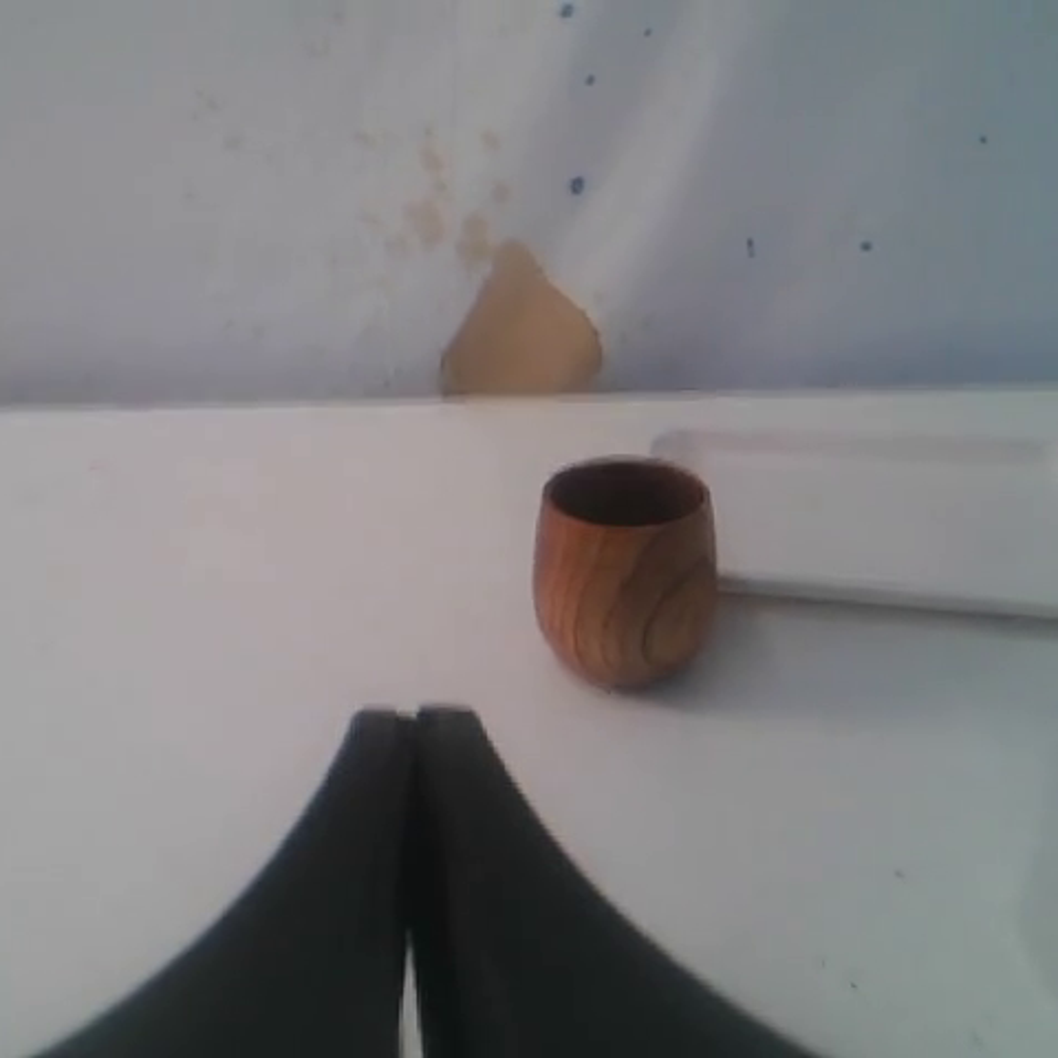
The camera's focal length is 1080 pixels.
After a vertical flip of this frame, where would the white tray at <924, 523> appear: left or right?
A) right
B) left
Answer: A
To move the white tray at <924, 523> toward the middle of the image, do I slide it right or left?
A) left
B) right
Answer: A
